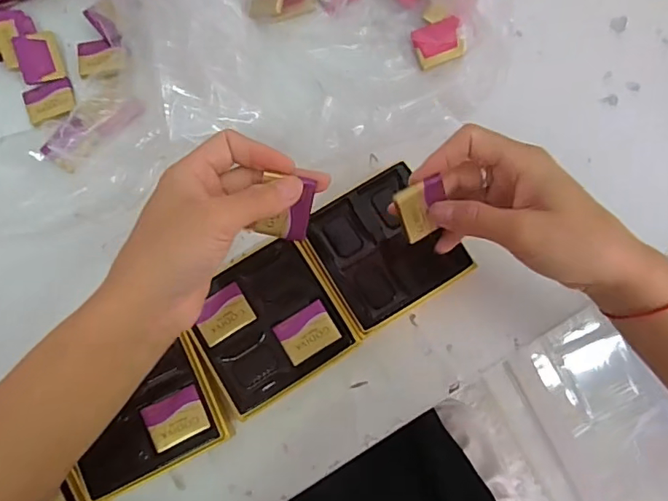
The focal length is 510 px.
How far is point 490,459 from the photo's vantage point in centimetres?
55.2

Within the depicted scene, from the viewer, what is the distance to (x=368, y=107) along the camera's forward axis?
16.29 inches

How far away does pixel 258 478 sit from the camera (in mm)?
358

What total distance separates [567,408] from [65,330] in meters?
0.74

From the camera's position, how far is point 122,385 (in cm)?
26.1

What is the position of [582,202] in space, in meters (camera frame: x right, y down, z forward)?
(0.136, -0.026, 0.279)

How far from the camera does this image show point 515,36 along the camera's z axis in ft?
1.40

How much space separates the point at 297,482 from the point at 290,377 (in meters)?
0.08

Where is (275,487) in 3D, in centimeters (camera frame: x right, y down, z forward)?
(-4.1, 16.6, 35.7)

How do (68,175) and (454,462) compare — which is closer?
(68,175)

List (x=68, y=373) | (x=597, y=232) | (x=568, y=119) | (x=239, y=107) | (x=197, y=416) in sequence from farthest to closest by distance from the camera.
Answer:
1. (x=568, y=119)
2. (x=239, y=107)
3. (x=197, y=416)
4. (x=597, y=232)
5. (x=68, y=373)

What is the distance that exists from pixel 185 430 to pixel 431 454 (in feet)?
0.88

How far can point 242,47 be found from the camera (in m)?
0.37

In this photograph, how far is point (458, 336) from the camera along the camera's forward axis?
37.7cm

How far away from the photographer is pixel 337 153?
0.41 meters

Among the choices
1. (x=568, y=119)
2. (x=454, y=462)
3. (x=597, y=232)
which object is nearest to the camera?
(x=597, y=232)

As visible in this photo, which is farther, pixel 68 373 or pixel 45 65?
pixel 45 65

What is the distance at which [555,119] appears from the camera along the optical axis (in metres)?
0.41

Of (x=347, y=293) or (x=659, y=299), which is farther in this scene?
(x=347, y=293)

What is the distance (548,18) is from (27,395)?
1.525 ft

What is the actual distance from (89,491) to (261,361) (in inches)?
5.40

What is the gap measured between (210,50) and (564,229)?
0.26 metres

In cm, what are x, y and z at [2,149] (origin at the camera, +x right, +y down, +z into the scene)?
(-26.7, -8.1, 41.0)
